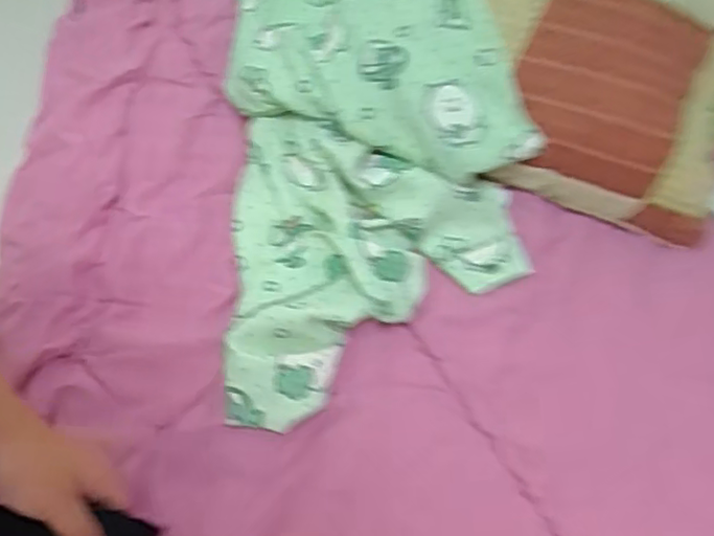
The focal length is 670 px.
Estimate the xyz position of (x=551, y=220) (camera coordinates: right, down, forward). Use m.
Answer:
(0.176, -0.044, 0.617)

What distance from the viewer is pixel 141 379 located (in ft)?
1.77

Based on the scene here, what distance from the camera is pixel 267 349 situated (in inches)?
21.35

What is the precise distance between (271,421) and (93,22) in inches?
17.20

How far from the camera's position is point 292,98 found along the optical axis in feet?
1.92

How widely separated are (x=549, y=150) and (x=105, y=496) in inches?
17.11

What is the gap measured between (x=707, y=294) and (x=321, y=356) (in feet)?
1.11

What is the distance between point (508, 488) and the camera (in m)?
0.54

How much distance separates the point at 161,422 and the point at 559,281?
354 mm

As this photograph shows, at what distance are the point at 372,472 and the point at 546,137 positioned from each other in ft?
1.02

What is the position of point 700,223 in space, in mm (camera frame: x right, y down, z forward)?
(306, -40, 609)

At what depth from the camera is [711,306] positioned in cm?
59.1

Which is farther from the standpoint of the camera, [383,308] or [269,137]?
[269,137]

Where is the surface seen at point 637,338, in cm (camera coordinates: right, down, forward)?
(23.4, 5.8, 57.7)

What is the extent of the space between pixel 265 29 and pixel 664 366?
0.47 metres

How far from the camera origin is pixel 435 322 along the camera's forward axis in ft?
1.92

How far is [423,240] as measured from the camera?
59.3 centimetres

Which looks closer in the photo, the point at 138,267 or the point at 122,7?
the point at 138,267

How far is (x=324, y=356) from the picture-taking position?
1.782 ft

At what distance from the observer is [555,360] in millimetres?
570

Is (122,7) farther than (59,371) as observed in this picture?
Yes
